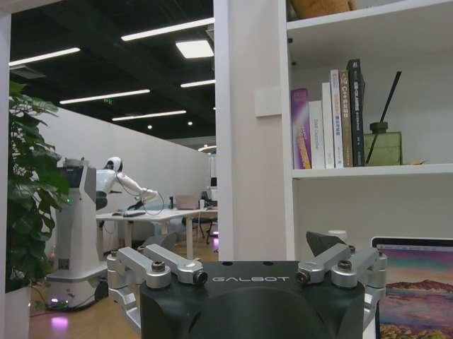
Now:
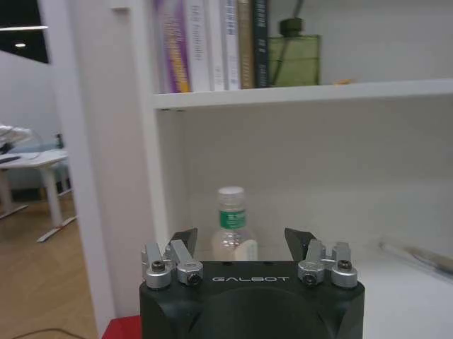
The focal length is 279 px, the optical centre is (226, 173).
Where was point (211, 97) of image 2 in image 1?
[326, 171]
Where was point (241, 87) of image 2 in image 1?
[345, 166]
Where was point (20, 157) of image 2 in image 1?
[145, 213]
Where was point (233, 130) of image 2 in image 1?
[336, 194]
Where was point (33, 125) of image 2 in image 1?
[153, 188]
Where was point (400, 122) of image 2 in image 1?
out of view
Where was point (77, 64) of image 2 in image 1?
[231, 149]
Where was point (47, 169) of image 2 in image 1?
[164, 224]
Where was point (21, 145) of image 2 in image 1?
[149, 204]
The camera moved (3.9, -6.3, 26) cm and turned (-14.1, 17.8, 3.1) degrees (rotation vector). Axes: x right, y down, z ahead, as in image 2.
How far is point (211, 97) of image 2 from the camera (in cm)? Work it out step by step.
Same point in image 1: (326, 171)
Lens distortion: small
Corrected for the turn = (326, 171) rotated by (14.1, -17.8, -3.1) degrees = (235, 99)
Parallax in x = 235 − 211 = 24 px
Pixels from centre = 235 − 226 = 9 px
Depth = (focal length × move right − pixels from centre × move ahead) ÷ parallax = (279 × 3.9 − 9 × 26) ÷ 24 = (1088.1 − 234) ÷ 24 = 854.1 ÷ 24 = 35.6 cm
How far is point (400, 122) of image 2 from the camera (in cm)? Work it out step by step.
Same point in image 1: out of view, so can't triangulate
Depth by eye ≈ 60.7 cm
